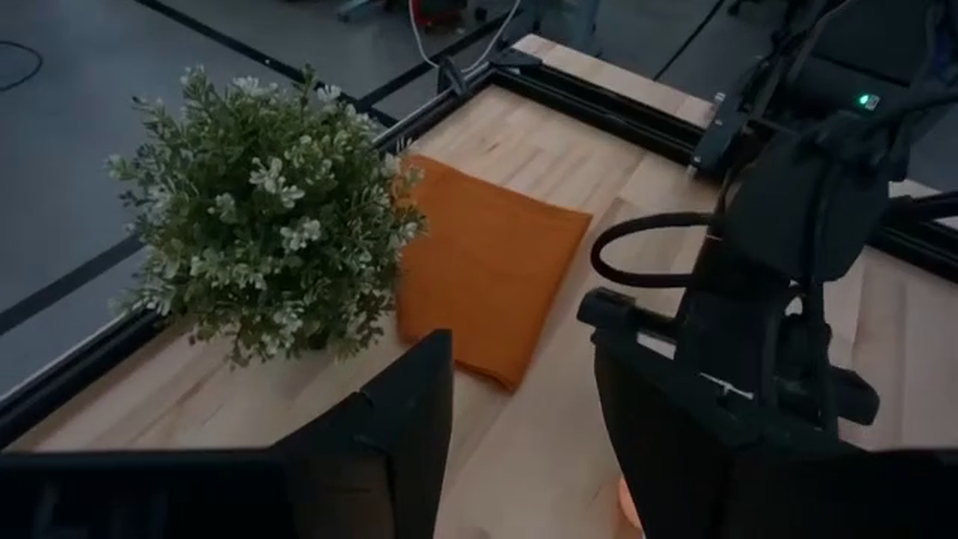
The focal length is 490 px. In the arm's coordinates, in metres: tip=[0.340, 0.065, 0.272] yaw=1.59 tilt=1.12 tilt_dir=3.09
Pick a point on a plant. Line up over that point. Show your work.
Plant: pixel (277, 223)
Where the gripper would land: below the image
Offset right in the image: about -0.112 m
Offset up in the image: about 0.146 m
Image right, in the arm's axes = (cos(yaw), sin(yaw)) = (cos(1.59), sin(1.59)) = (-0.019, 1.000)
Image up, in the arm's axes = (-sin(yaw), cos(yaw)) = (-1.000, -0.019)
Move = offset right * image right + offset up * image up = -0.112 * (-0.019, 1.000) + 0.146 * (-1.000, -0.019) = (-0.144, -0.115) m
Target = tip + move = (0.340, 0.065) + (-0.144, -0.115) = (0.196, -0.050) m
Length of the move = sqrt((-0.144)^2 + (-0.115)^2) = 0.184 m
Lined up to begin with (within 0.02 m)? 0.184 >= 0.02, so no
